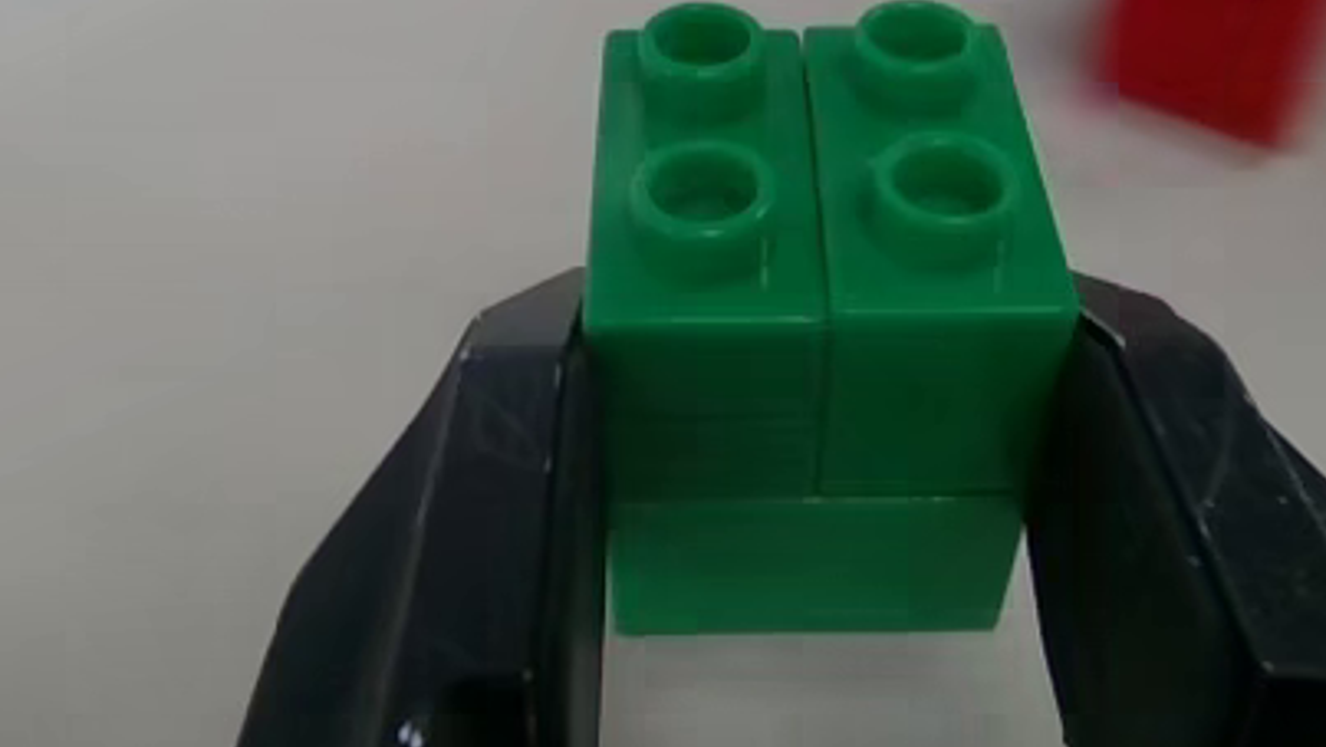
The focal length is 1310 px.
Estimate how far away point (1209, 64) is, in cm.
18.4
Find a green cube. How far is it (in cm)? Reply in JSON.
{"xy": [949, 274], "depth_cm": 8.3}
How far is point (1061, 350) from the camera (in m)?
0.08
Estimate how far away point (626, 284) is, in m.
0.08
